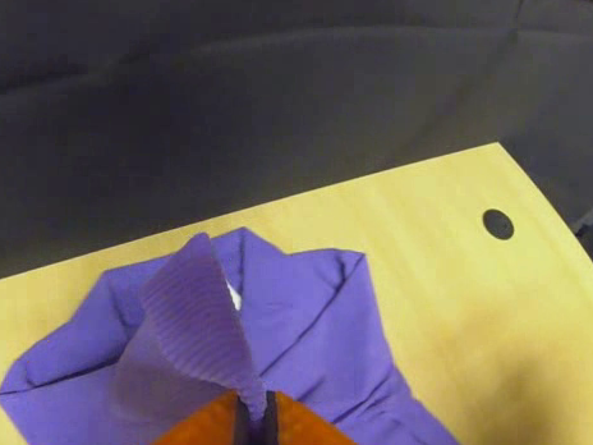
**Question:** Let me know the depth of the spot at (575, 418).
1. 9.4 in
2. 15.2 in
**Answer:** 2. 15.2 in

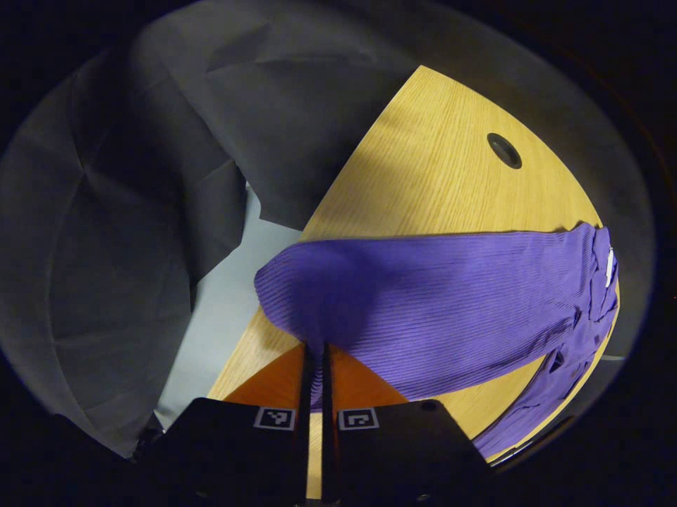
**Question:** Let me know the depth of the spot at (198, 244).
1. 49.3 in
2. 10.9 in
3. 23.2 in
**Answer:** 3. 23.2 in

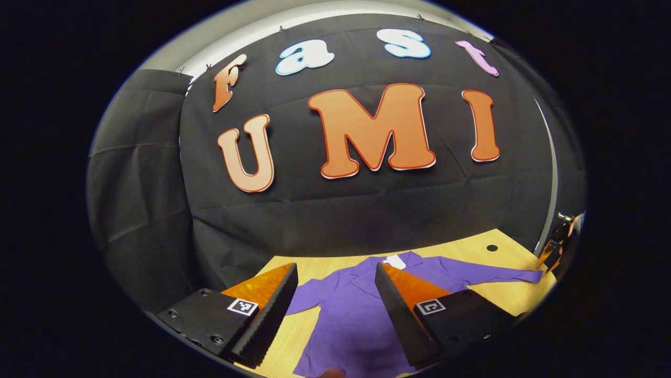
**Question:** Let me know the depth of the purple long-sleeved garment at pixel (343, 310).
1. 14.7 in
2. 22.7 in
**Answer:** 1. 14.7 in

